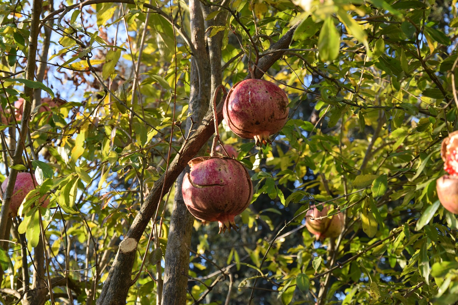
(1) So is the pomegranate at pixel column 217, row 189 further from the camera than 1000 millimetres, would you say? Yes or no?
Solution: no
(2) Which is farther from the spot the photo was taken from, the small unripe fruit at pixel column 323, row 223 or the green leaf at pixel column 424, row 262?
Solution: the small unripe fruit
(3) Depth of the point at column 237, row 174 from the viewer? A rough figure will do. Write numbers in words.
Solution: eight hundred eight millimetres
(4) checking depth order, the point at column 166, row 181 or the point at column 447, row 152 nearer the camera?
Solution: the point at column 447, row 152
(5) does the camera sit more than 400 millimetres from the point at column 452, row 180
Yes or no?
Solution: yes
(6) how far is the green leaf at pixel column 424, row 262 from the small unripe fruit at pixel column 323, row 223 in real life
A rough figure will do. Write numbers in words.
Solution: five hundred forty-six millimetres
